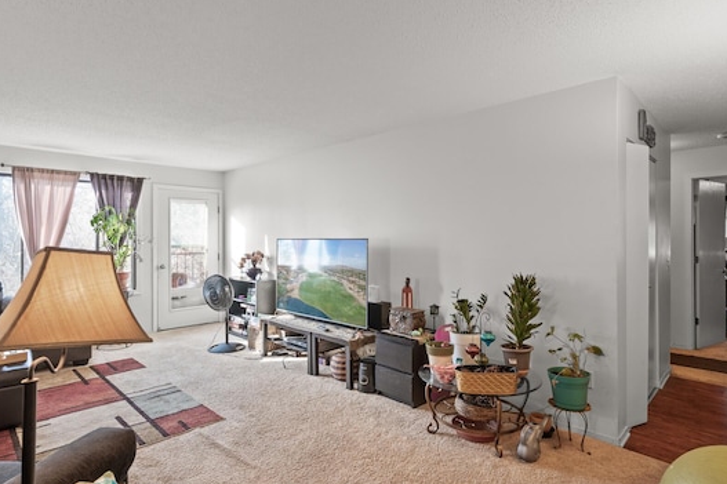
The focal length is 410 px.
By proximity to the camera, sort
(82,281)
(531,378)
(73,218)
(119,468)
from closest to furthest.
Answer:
1. (82,281)
2. (119,468)
3. (531,378)
4. (73,218)

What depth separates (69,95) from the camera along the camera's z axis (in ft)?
10.4

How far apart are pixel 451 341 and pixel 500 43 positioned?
6.78 ft

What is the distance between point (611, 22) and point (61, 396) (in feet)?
16.0

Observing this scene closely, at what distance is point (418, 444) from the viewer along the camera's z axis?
2.82 metres

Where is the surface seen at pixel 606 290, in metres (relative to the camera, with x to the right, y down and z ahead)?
(1.67, 0.33, 2.88)

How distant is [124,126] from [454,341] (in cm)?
370

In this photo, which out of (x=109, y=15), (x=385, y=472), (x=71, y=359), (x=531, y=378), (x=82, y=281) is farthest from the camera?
(x=71, y=359)

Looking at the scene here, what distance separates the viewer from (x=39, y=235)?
16.8ft

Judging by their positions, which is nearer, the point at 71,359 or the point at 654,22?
the point at 654,22

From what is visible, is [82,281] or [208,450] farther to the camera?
[208,450]

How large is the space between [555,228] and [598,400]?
4.11 feet

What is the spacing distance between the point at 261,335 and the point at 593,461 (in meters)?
3.60

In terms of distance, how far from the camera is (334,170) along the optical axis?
4.90 metres

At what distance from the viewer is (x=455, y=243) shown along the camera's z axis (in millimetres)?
3720

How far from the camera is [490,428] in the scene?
2976mm

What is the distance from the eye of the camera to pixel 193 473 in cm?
244

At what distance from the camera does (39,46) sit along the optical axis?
2.35 m

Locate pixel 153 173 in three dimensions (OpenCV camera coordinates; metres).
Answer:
(-3.13, -1.03, 6.14)

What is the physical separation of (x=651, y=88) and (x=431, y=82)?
5.33 feet

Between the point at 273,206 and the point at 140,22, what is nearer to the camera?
the point at 140,22

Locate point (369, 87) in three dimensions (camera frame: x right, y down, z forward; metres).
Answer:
(0.04, -1.13, 3.04)

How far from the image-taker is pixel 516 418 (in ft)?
10.5
